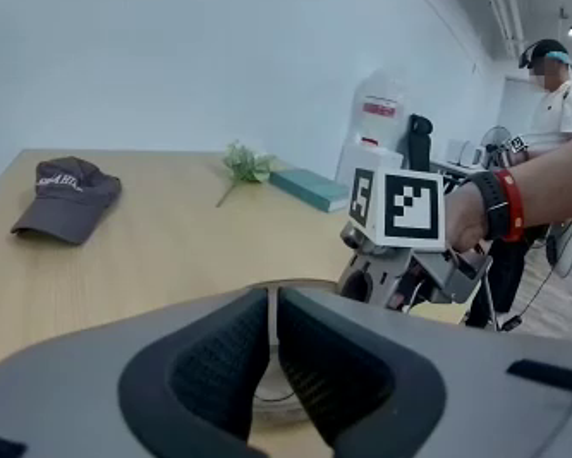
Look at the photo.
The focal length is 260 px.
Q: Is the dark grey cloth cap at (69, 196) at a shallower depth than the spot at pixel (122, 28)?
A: Yes
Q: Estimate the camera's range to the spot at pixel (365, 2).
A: Around 129 centimetres
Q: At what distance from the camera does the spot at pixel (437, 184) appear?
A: Around 21 centimetres
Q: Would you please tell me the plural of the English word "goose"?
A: Geese
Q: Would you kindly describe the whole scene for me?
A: A gripper with black jaws is facing a light wooden table holding a dark cap, a sprig of green leaves and a teal book-like object. On the right, an arm with dark and red wristbands reaches in beside another gripper carrying a black-and-white marker cube. A pale wall stands behind the table, and a person in a white top is in the background on the right.
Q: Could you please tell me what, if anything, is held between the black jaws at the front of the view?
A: Nothing appears to be held
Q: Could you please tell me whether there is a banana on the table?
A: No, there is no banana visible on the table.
